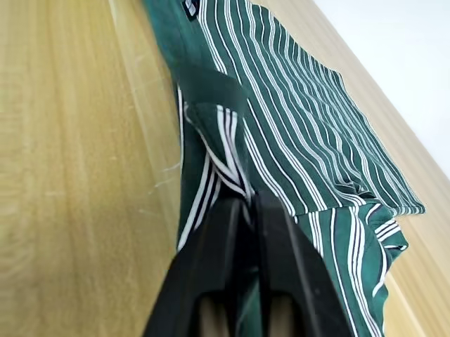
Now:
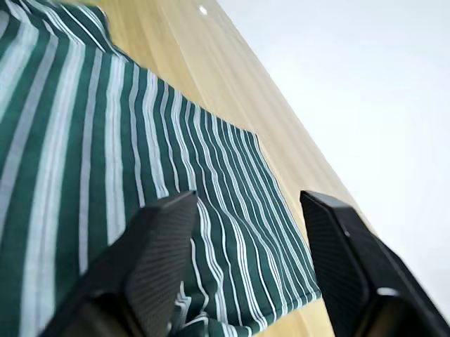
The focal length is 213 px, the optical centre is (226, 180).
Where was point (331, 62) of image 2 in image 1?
out of view
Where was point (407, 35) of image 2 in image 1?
out of view
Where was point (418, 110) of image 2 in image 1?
out of view
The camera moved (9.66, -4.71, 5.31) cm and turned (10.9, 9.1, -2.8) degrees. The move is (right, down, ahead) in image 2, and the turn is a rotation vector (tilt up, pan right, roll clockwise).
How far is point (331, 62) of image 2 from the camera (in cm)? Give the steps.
In image 1: out of view, so can't triangulate
Estimated depth ~ 62.8 cm
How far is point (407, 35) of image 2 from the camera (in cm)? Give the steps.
In image 1: out of view, so can't triangulate
Estimated depth ~ 50.9 cm
